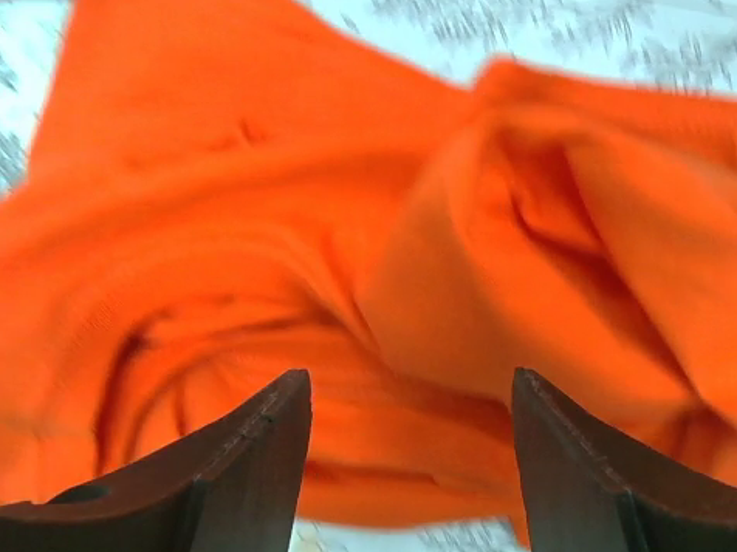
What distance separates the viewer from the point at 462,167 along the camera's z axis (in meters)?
0.136

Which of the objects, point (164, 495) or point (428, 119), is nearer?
point (164, 495)

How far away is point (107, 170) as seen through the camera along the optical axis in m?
0.232

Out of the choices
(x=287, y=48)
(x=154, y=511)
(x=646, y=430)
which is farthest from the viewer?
(x=287, y=48)

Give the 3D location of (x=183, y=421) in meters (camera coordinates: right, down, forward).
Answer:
(-0.071, 0.056, 0.238)

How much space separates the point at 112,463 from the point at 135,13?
193 mm

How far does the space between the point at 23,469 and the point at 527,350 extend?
0.194 m

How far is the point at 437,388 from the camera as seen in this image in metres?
0.218

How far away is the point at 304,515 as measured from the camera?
0.242 meters

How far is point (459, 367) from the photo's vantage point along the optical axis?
0.171 meters

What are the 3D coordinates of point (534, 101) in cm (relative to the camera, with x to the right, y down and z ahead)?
(6.3, -6.6, 22.9)

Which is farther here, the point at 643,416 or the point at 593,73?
the point at 593,73

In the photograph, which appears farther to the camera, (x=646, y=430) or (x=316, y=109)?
(x=316, y=109)

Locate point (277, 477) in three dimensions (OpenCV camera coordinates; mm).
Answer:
(-17, 38, 114)

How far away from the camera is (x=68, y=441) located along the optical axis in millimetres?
227

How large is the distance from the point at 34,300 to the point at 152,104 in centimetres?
10.9

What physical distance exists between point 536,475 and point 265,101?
0.202 m

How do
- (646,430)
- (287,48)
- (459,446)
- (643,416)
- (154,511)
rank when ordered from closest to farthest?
(154,511), (643,416), (646,430), (459,446), (287,48)

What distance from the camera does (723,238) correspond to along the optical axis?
0.409 ft

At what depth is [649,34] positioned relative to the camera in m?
0.235

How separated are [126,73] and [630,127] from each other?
21.8cm

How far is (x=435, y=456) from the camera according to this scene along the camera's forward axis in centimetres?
21.1

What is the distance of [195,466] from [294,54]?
21.2 cm
